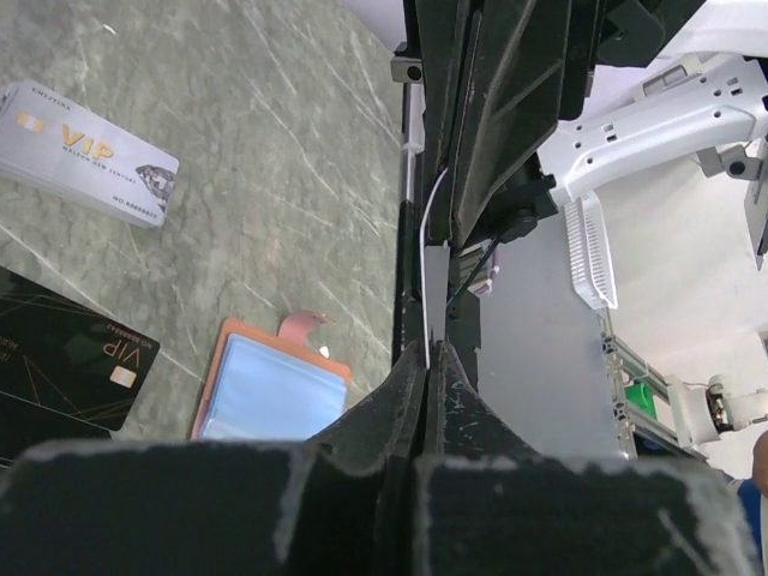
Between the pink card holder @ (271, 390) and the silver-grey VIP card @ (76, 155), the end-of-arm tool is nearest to the pink card holder.
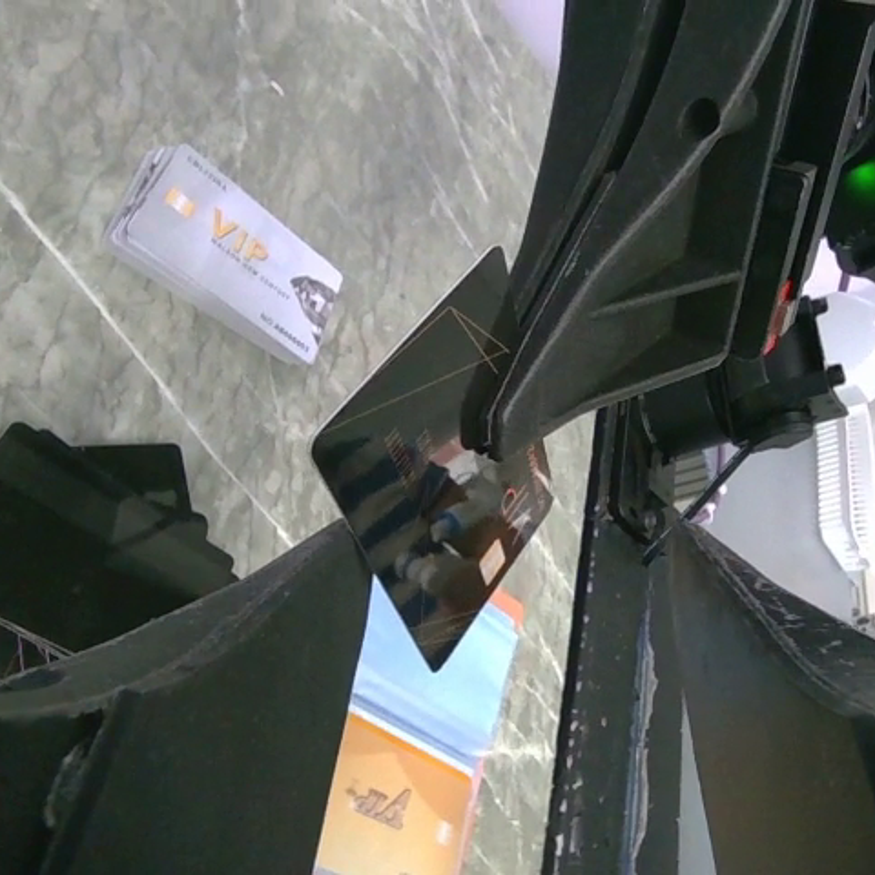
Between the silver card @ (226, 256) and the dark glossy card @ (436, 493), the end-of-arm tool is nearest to the dark glossy card.
